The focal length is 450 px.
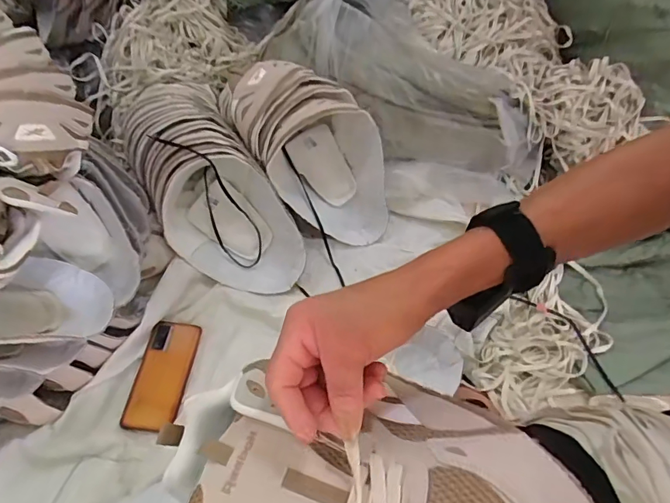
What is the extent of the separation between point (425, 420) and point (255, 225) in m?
0.534

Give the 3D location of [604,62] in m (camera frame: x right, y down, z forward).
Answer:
(0.479, -0.335, 0.796)

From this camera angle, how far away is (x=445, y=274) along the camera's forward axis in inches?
10.08

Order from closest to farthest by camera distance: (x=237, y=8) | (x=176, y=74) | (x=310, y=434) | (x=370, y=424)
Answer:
1. (x=310, y=434)
2. (x=370, y=424)
3. (x=176, y=74)
4. (x=237, y=8)

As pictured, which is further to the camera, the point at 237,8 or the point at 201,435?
the point at 237,8

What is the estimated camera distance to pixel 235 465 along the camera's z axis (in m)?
0.277

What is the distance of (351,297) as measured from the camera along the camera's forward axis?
25.5cm

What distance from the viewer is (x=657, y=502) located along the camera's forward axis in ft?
0.832

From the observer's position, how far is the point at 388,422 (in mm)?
284

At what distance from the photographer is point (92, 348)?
26.02 inches

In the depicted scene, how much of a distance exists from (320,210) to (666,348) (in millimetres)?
587

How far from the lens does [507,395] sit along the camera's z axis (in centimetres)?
61.0

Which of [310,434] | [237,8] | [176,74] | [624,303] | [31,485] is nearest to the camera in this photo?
[310,434]

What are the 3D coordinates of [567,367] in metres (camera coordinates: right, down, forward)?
(0.343, 0.171, 0.662)

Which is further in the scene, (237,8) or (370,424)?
(237,8)

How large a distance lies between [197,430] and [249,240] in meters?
0.461

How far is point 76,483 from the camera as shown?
584 mm

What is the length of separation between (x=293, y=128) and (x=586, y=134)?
1.680 ft

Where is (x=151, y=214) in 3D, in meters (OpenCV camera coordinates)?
(-0.305, -0.062, 0.747)

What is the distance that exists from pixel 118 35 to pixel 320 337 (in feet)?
2.924

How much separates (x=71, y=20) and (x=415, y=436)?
3.262ft

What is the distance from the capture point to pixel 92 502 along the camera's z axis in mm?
575
